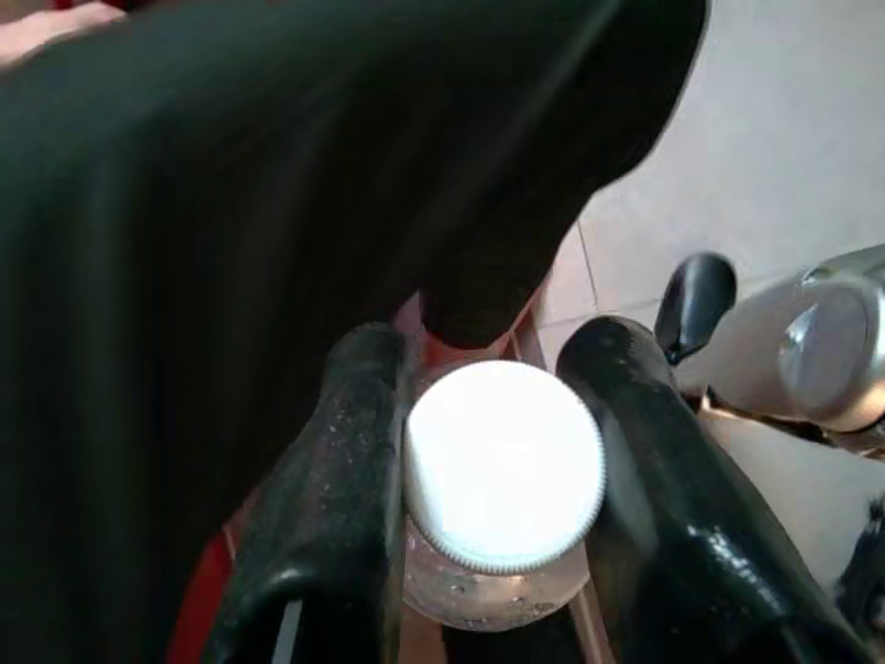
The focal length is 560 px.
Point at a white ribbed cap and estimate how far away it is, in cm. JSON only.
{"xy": [505, 462], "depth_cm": 7.3}
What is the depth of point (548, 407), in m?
0.076
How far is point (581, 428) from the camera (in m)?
0.074
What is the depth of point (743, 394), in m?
0.362
